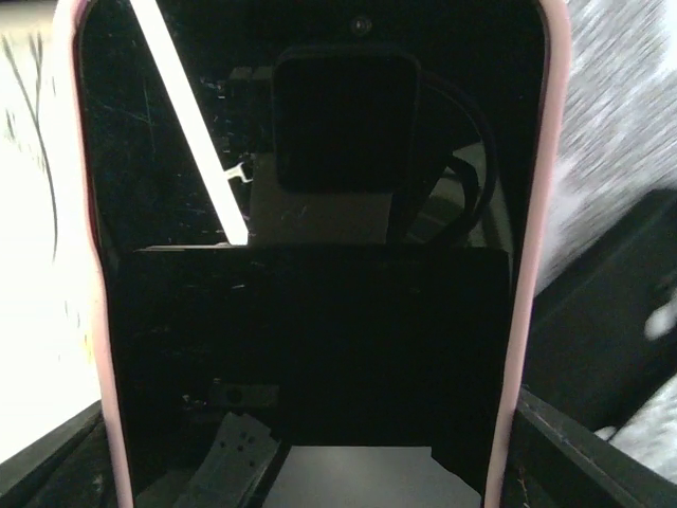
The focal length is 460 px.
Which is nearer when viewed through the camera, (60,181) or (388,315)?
(388,315)

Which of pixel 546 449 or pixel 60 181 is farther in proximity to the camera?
pixel 60 181

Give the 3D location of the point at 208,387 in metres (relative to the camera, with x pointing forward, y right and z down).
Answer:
(0.075, -0.022, 0.023)

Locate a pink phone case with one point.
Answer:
(535, 212)

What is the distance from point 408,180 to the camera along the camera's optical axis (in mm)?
69

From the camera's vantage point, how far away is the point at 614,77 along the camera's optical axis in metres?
0.186

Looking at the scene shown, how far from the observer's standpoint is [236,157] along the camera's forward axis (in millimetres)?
66

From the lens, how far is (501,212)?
2.84 inches

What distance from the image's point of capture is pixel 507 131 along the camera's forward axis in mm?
69

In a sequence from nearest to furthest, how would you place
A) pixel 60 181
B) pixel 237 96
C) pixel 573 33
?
pixel 237 96, pixel 60 181, pixel 573 33

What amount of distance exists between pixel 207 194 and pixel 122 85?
19 mm

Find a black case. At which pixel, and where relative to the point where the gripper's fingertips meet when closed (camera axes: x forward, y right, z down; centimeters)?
[633,318], offset (11.5, 13.5, -0.7)

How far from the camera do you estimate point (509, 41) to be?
6.5 cm

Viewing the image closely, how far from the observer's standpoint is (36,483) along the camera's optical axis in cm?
6.1

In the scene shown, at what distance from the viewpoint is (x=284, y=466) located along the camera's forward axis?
3.15 inches

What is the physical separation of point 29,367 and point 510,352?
12.7cm

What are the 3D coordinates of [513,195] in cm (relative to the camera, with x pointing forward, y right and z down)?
(7.2, 2.7, -0.9)

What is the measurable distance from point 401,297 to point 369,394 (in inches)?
0.69

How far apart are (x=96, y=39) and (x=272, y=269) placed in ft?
0.135
